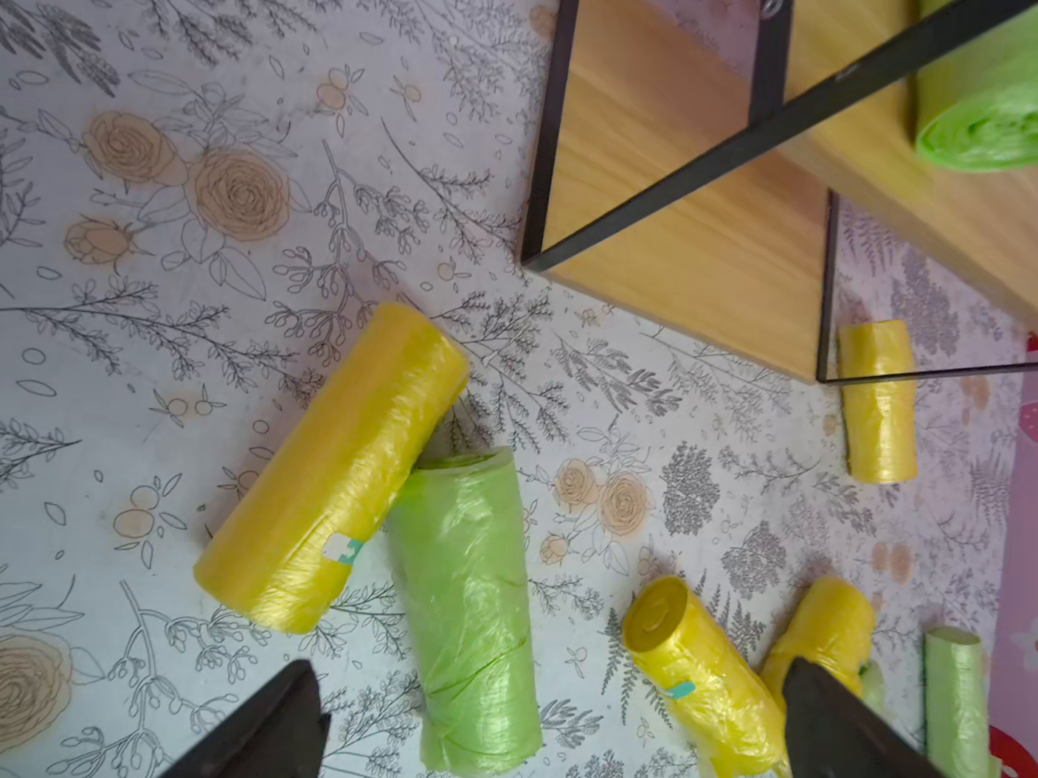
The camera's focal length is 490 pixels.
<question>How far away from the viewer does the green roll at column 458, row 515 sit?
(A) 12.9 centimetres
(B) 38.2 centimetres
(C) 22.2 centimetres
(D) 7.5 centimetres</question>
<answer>C</answer>
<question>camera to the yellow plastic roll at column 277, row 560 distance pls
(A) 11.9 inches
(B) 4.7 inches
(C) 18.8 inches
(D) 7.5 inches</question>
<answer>D</answer>
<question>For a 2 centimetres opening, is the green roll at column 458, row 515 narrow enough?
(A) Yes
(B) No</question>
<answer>B</answer>
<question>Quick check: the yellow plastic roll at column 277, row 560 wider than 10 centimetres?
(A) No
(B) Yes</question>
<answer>A</answer>
